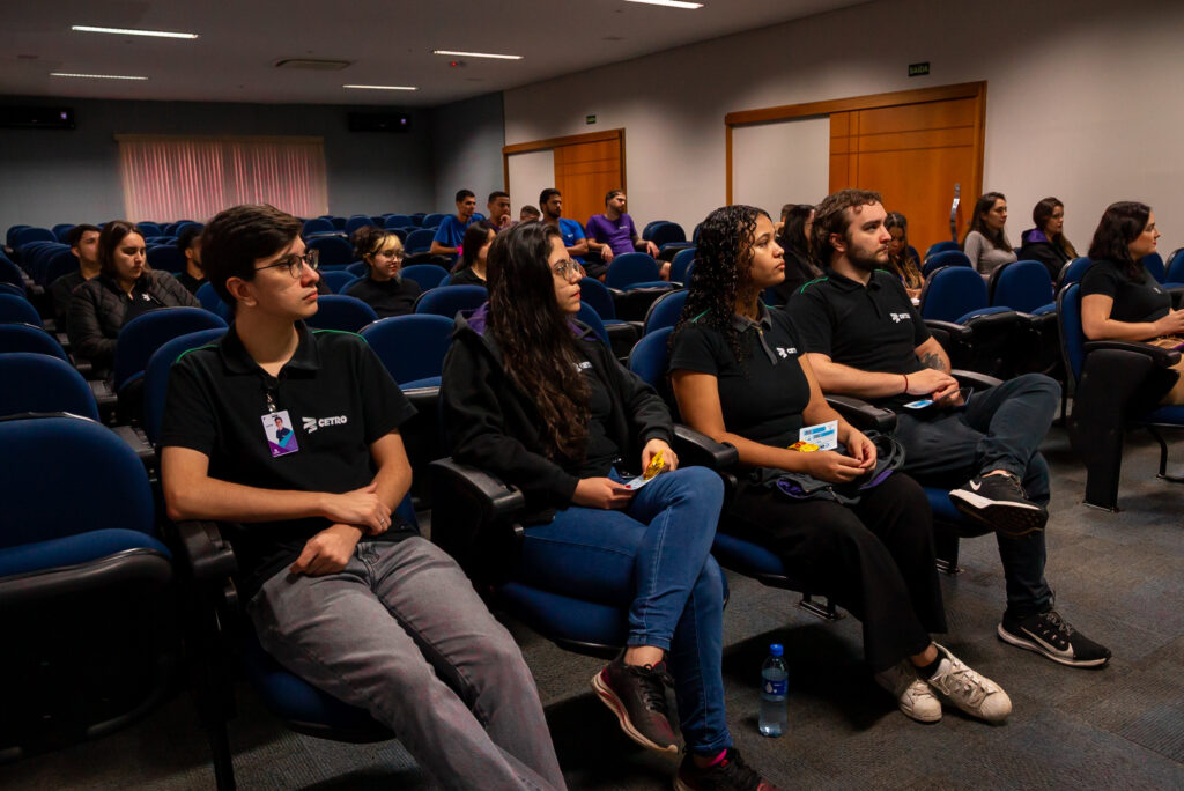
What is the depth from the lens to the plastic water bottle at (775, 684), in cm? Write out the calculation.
Edges: (776, 642), (772, 737)
True span parallel to the image plane ≈ 23.8 cm
Span in the image = √((776 - 772)² + (737 - 642)²) = 95 px
Focal length ≈ 880 px
Distance = focal length · true span / span in the image = 880 · 23.8 / 95 = 220.5 cm
